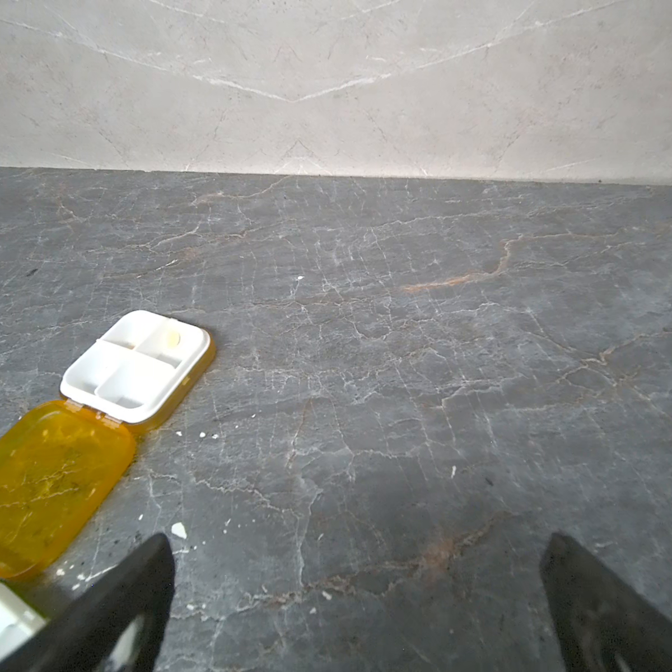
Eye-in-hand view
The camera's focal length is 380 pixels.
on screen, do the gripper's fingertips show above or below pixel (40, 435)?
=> below
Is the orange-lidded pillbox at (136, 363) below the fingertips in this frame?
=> no
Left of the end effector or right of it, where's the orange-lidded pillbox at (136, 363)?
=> left
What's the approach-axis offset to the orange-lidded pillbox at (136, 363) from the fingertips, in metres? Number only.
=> 0.126
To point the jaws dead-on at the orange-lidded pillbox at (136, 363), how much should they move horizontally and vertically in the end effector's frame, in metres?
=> left 0.136, then down 0.023
